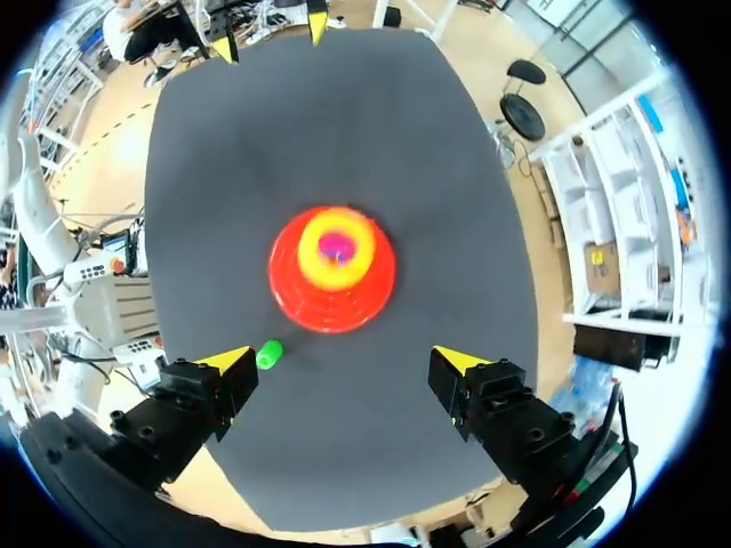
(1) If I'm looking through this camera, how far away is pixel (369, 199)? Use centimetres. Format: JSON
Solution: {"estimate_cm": 34.2}
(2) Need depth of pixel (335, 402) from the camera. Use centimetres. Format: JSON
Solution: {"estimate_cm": 32.1}
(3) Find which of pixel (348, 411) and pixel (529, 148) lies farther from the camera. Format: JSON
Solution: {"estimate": "pixel (529, 148)"}
